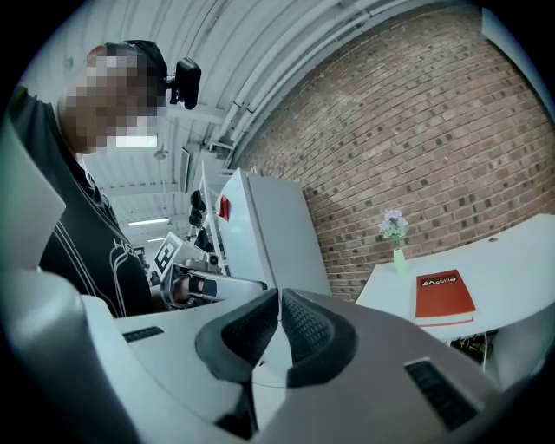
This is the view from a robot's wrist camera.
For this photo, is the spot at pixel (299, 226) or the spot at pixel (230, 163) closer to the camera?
The spot at pixel (299, 226).
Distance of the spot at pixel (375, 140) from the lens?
682 mm.
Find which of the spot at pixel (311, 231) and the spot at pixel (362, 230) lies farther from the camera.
The spot at pixel (311, 231).
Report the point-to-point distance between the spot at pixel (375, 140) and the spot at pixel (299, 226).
825 mm.
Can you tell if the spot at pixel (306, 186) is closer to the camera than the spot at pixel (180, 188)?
Yes.
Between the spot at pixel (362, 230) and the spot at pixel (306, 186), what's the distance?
602 mm.
